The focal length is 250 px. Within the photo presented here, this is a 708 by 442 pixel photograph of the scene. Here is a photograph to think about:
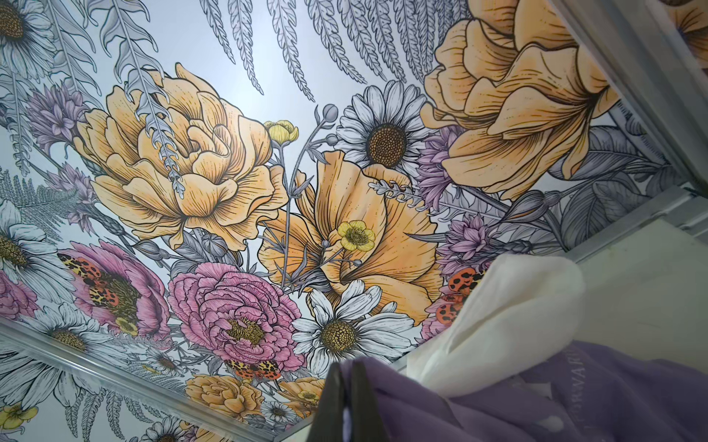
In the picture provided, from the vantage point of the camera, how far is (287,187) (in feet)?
1.256

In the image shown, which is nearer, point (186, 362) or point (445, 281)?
point (445, 281)

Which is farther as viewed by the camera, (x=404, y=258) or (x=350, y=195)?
(x=404, y=258)

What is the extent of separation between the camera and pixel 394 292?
1.510 ft

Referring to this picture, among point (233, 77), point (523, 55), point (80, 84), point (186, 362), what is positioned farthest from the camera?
point (186, 362)

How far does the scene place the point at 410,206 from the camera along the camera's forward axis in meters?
0.370

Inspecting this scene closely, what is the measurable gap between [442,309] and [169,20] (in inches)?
22.24

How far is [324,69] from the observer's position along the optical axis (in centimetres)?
29.6

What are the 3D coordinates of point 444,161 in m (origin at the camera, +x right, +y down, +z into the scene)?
(0.130, -0.091, 0.331)

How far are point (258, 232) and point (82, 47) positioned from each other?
31.3 centimetres

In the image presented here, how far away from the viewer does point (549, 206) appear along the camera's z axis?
344mm

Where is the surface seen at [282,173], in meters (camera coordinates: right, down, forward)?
(-0.097, -0.085, 0.372)

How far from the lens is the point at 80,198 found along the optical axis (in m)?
0.453

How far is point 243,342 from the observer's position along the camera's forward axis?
2.004 feet

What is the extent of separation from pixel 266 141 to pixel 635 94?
0.427 metres

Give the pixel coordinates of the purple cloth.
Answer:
(535,402)

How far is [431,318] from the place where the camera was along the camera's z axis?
482 millimetres

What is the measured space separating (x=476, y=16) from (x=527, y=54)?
0.220 feet
